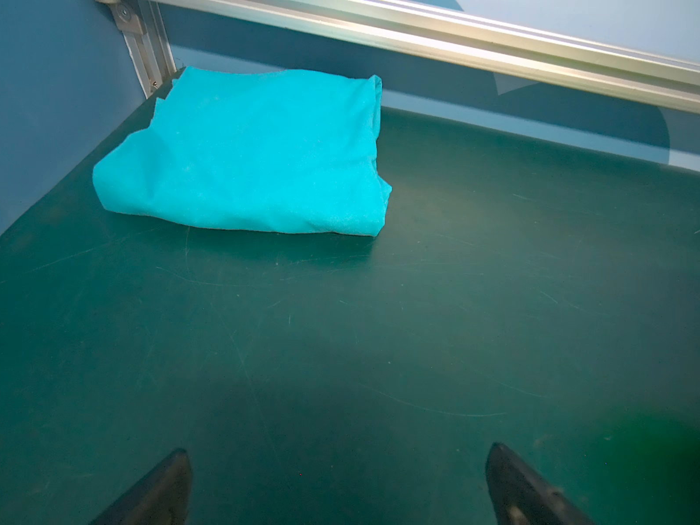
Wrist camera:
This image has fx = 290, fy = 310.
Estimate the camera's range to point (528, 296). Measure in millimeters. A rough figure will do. 215
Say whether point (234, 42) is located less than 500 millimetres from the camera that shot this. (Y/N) Y
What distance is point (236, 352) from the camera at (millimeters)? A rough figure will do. 163
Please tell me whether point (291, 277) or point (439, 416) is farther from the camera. point (291, 277)
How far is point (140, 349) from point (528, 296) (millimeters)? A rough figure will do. 252
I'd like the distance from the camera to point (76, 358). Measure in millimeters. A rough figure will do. 150
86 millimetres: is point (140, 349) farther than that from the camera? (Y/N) Y
